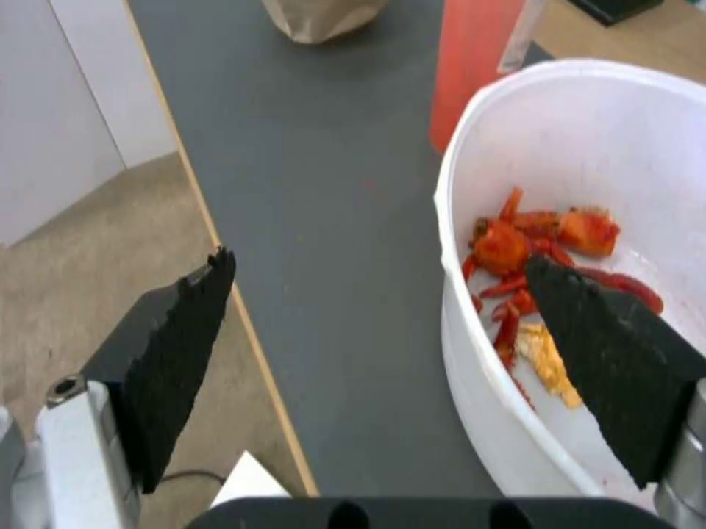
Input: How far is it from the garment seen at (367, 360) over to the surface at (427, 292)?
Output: I don't see the garment anywhere in the frame.
Input: depth of the bowl seen at (588, 148)
Output: approximately 9.8 inches
